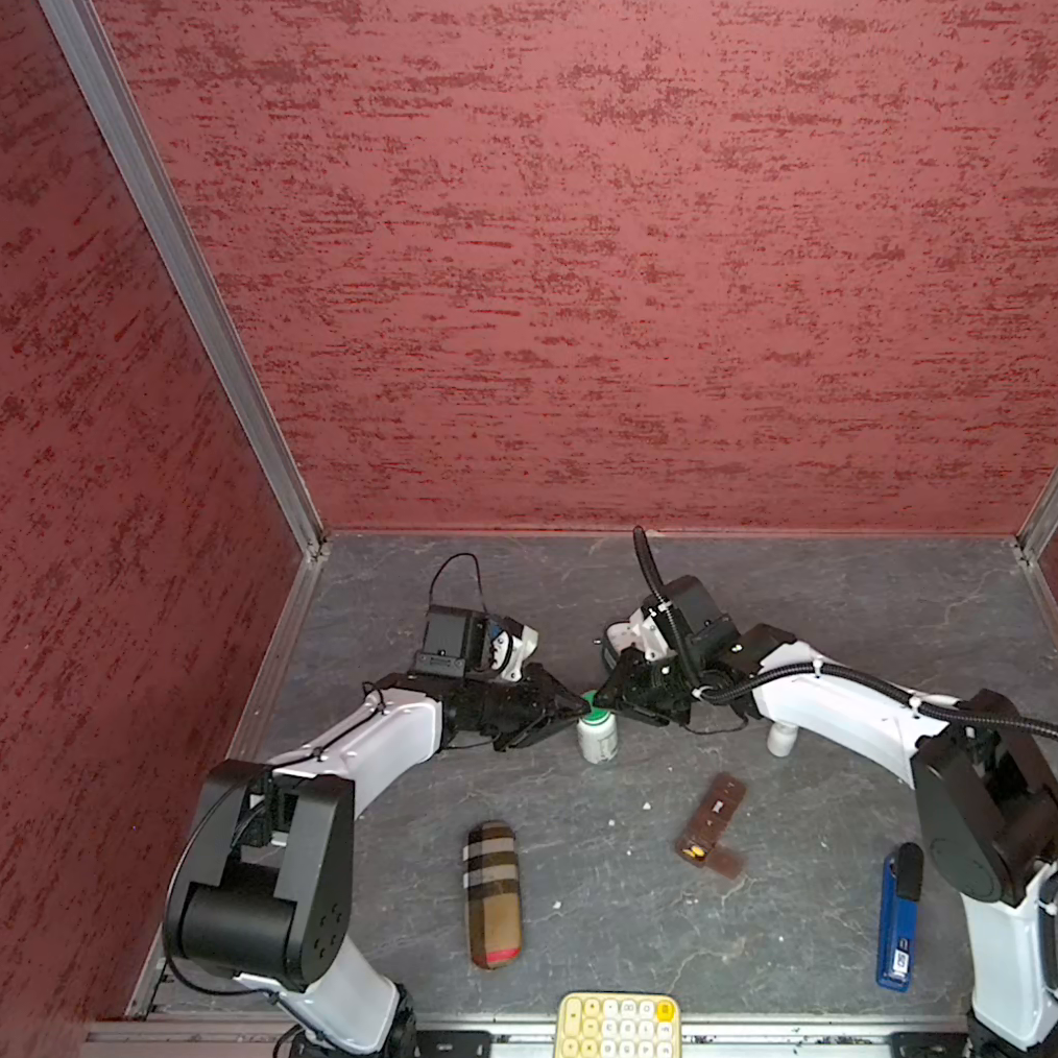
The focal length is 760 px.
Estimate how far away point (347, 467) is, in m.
1.179
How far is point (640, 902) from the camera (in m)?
0.872
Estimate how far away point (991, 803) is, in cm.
52.5
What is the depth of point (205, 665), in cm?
98.6
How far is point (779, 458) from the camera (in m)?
1.144
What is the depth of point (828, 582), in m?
1.181
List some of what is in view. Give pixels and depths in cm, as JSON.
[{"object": "green cap white pill bottle", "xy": [600, 740], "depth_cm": 93.5}, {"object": "small white pill bottle", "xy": [780, 738], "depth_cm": 96.6}, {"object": "plaid glasses case", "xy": [493, 848], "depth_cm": 87.4}]
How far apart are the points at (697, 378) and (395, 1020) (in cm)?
82.8
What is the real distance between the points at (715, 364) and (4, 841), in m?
0.922
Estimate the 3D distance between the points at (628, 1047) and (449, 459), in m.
0.828
